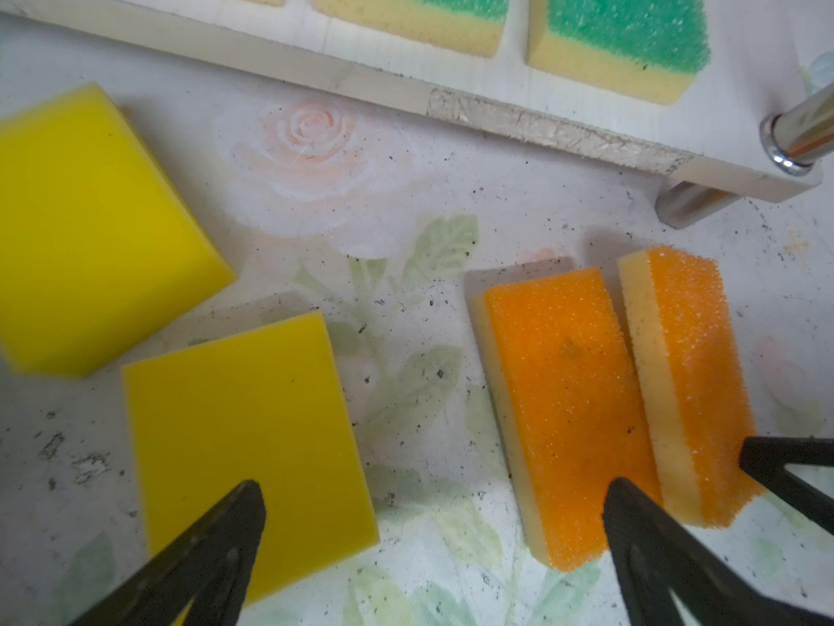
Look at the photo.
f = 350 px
Operator: Measured only along the gripper's pointing direction, how far away from the fingertips is the orange sponge near column 558, row 363 (centimetres)?
Robot: Around 7.5 cm forward.
Operator: What's the distance between the gripper's fingertips and the yellow sponge near column 235, row 405 (centimetres)?
Robot: The gap is 8.2 cm.
Operator: Could you tell me how far to the left or right the orange sponge near column 558, row 363 is from the fingers (centimetres)?
Robot: 6.0 cm right or so.
